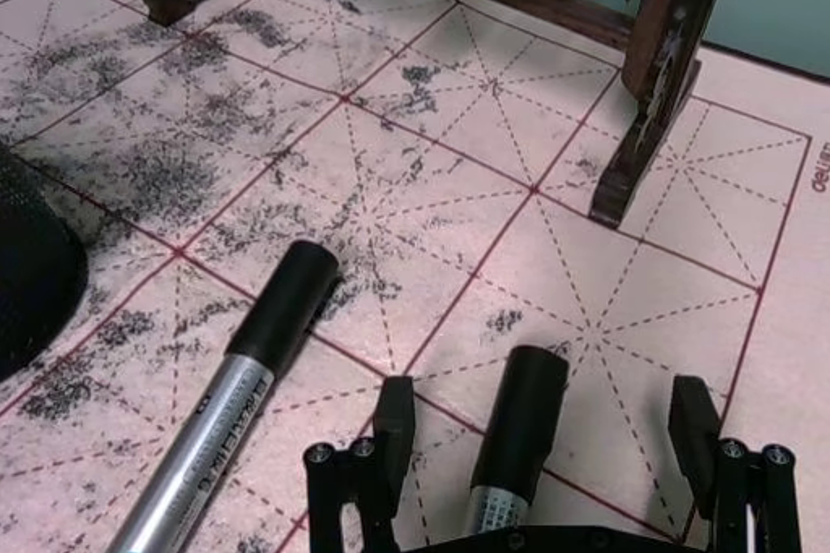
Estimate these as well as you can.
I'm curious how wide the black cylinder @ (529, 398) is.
About 19 millimetres, judging by the image.
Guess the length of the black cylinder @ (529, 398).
I'd guess 42 millimetres.
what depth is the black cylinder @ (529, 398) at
The camera is 191 millimetres from the black cylinder @ (529, 398).
